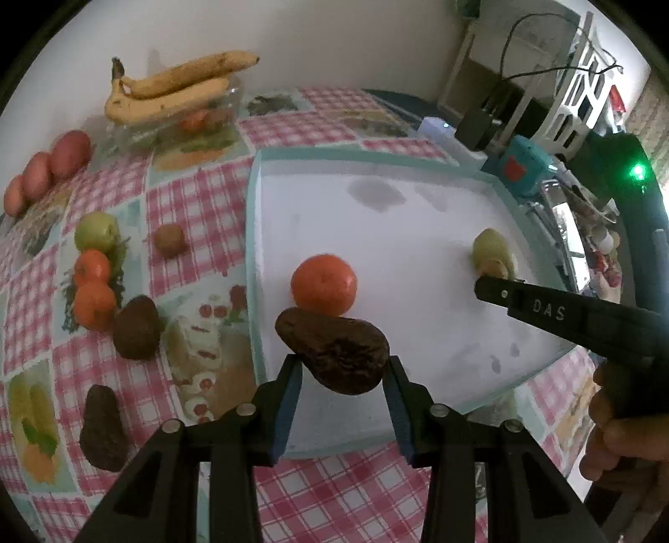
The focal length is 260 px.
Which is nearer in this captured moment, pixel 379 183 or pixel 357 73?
pixel 379 183

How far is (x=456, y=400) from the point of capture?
156 millimetres

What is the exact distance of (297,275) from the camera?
0.490ft

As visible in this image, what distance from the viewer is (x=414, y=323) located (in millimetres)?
178

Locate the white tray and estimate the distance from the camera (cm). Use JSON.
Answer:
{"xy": [418, 347], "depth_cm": 16.9}

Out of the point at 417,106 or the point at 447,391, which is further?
the point at 417,106

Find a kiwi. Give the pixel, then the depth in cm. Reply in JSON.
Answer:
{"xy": [169, 240], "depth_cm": 15.6}

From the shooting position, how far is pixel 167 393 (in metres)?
0.126

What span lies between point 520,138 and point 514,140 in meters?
0.014

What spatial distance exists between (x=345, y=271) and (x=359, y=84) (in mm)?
501

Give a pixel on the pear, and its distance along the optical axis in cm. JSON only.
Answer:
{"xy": [491, 251], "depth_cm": 19.2}

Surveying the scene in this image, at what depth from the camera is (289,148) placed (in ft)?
0.655

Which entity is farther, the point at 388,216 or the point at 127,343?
the point at 388,216

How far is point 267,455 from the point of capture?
6.2 centimetres

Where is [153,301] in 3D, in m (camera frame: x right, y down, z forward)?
(-0.134, 0.006, 0.150)

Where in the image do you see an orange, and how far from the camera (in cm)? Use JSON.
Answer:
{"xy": [324, 284], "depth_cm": 14.4}

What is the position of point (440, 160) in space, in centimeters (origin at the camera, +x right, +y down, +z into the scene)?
(13.6, -17.7, 29.1)

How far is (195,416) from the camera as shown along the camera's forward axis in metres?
0.125

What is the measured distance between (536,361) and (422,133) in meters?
0.366

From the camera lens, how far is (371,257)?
0.646 feet

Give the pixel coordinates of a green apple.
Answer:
(95,231)

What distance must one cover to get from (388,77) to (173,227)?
548 millimetres

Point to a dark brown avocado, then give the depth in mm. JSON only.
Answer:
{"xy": [335, 355], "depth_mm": 102}
